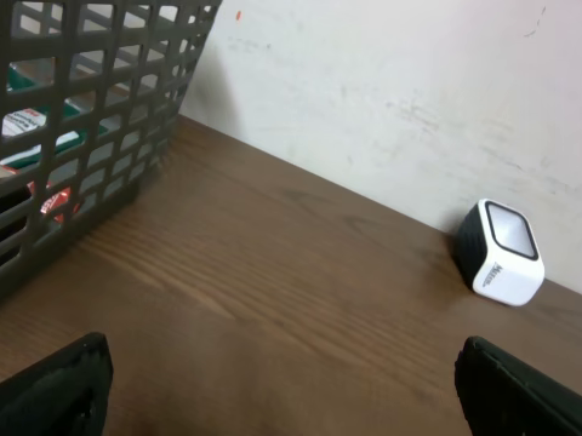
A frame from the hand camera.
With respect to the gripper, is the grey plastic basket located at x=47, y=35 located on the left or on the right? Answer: left
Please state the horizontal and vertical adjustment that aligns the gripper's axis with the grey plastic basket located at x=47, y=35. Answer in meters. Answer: left: 0.10; up: 0.07
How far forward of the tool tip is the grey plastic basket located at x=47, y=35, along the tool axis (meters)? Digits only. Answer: 0.10
